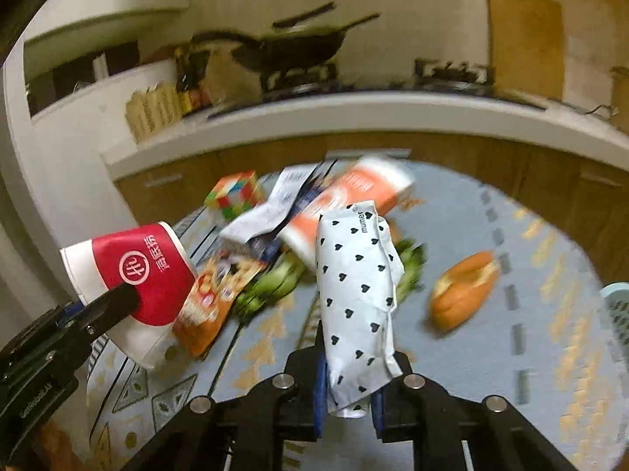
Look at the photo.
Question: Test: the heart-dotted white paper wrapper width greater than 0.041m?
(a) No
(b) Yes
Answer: a

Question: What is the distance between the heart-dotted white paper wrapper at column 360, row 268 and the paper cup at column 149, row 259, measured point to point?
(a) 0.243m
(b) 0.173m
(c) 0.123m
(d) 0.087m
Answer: c

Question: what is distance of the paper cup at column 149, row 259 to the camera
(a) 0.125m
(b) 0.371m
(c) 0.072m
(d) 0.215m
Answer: a

